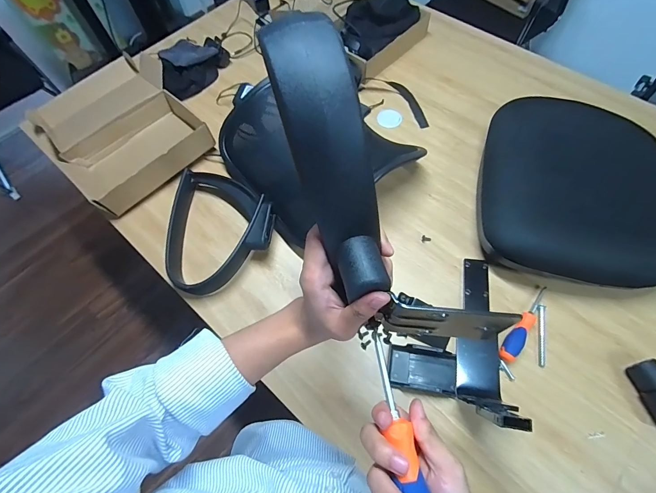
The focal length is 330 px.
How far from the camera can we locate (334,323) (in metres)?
0.27

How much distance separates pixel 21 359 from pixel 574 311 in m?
2.18

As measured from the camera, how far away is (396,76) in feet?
3.33

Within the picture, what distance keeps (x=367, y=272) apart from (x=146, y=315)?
163.9cm

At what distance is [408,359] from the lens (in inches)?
24.67

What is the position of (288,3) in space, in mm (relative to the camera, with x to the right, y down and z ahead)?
(-138, -864, 1214)

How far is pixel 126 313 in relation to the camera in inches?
61.48

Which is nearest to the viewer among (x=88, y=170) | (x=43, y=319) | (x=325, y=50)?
(x=325, y=50)

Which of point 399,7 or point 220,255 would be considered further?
point 399,7

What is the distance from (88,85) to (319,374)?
1088 millimetres

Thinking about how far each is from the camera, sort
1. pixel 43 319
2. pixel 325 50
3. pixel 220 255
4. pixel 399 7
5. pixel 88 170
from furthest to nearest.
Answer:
1. pixel 43 319
2. pixel 399 7
3. pixel 88 170
4. pixel 220 255
5. pixel 325 50

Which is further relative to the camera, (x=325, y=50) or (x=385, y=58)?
(x=385, y=58)

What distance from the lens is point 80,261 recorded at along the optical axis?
1.73 m

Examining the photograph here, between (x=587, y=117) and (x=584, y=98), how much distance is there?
0.541 ft

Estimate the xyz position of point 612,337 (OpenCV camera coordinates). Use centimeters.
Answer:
(55.8, 17.9, 62.5)

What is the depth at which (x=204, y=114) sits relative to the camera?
1.06m

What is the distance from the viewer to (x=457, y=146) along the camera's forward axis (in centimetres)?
86.6

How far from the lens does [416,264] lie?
716mm

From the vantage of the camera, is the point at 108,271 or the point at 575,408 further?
the point at 108,271

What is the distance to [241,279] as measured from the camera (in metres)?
0.73

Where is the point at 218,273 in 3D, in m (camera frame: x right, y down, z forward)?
(-0.227, 0.056, 0.687)

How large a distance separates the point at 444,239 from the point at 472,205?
11.5cm

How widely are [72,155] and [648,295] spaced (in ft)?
4.55
